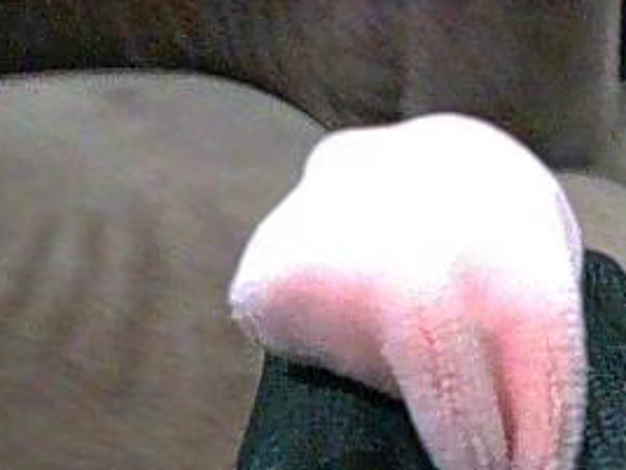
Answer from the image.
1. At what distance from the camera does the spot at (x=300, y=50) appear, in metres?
0.423
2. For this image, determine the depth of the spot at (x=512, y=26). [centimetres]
34.7
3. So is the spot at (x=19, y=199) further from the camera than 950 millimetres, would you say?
No.
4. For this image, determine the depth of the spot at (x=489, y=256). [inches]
2.5
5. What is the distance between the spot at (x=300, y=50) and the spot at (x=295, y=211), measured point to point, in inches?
14.3
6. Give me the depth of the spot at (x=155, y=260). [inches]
13.2
